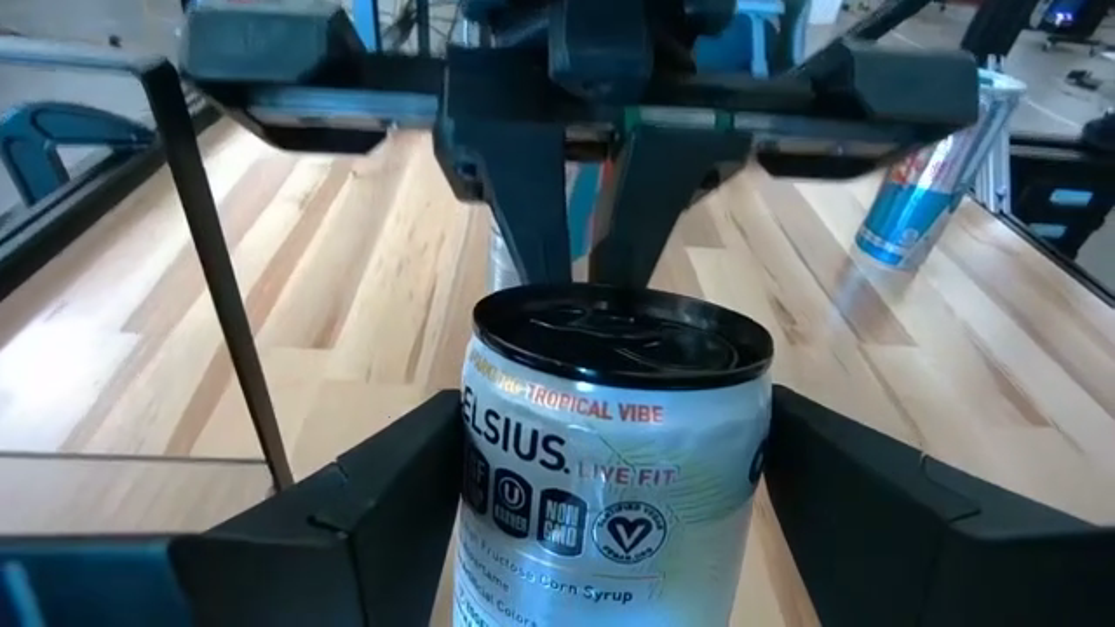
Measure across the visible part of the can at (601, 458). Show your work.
Actual span: about 4.8 cm
Opposite edges: (466, 453), (762, 464)
Span in pixels = sqrt((762 - 466)^2 + (464 - 453)^2) = 296 px
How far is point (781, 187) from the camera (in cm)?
52.5
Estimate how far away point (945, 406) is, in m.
0.318
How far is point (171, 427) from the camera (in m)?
0.257
